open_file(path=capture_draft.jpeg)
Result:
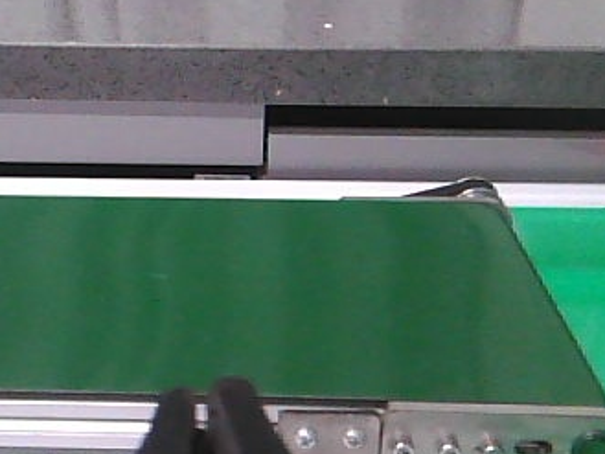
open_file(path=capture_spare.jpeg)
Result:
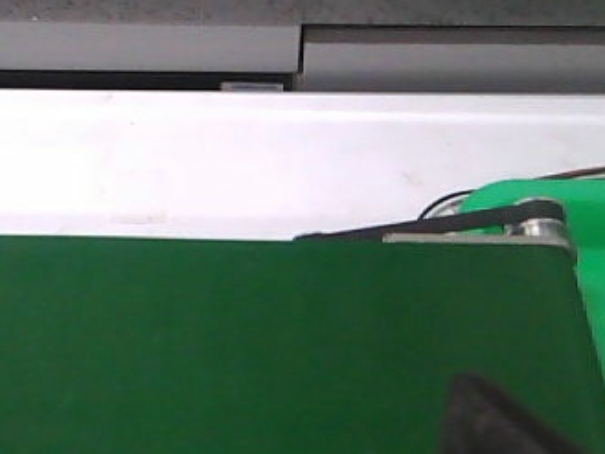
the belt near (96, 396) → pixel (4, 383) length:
0.036 meters
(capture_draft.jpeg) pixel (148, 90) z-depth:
0.583 meters
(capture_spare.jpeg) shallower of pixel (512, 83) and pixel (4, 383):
Pixel (4, 383)
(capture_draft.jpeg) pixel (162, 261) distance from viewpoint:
0.381 meters
